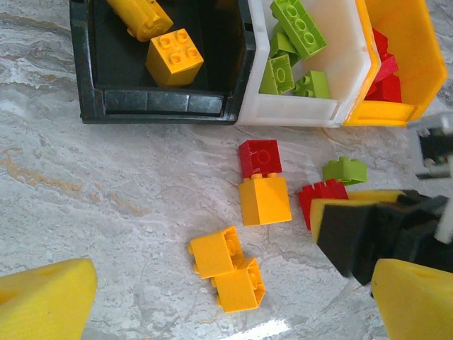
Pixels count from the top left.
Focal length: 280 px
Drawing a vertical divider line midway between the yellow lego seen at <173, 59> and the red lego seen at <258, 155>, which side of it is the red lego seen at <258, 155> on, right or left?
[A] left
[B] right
[B] right
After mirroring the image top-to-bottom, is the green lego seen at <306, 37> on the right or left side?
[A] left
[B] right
[B] right
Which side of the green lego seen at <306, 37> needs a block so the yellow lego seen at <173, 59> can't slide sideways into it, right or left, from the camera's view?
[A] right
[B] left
[B] left
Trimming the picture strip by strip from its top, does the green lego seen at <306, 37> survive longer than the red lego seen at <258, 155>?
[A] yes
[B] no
[B] no
